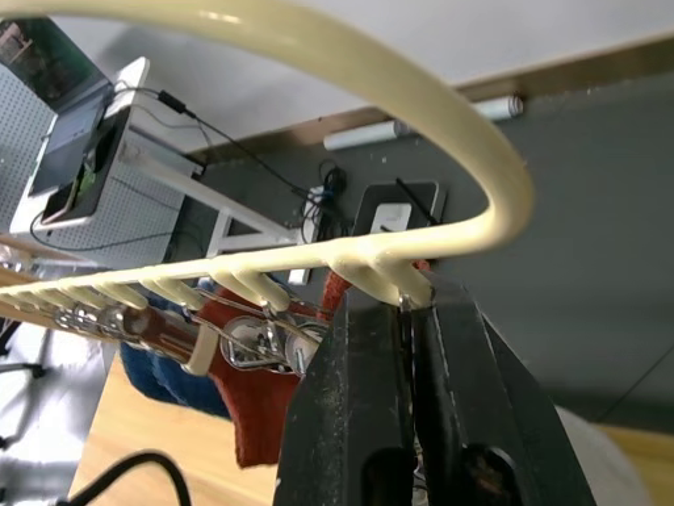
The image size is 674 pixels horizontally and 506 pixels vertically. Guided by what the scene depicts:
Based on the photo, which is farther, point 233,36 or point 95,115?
point 95,115

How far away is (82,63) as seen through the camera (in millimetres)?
1201

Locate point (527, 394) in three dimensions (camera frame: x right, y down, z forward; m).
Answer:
(0.024, 0.018, 0.064)

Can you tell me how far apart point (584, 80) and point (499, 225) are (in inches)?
44.45

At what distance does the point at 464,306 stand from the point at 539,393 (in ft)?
0.06

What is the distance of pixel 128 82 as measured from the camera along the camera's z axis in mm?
1151

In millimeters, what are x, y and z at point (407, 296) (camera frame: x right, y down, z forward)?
(11, 7, 80)

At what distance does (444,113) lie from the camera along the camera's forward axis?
63 millimetres

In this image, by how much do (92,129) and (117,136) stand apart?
5.62 inches

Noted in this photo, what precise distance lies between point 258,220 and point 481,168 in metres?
1.34

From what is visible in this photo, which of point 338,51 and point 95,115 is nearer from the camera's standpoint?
point 338,51

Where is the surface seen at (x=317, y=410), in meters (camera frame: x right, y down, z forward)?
(-0.002, 0.020, 0.065)

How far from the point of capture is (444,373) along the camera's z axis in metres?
0.07

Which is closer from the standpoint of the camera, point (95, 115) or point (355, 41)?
point (355, 41)

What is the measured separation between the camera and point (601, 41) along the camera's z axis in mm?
970

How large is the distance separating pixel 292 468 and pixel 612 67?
112.9 centimetres

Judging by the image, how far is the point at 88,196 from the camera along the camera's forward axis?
1038 mm

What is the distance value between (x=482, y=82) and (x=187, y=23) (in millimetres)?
1169

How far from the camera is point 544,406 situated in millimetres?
64

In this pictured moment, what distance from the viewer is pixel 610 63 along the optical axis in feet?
3.16

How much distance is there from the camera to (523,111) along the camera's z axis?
43.83 inches
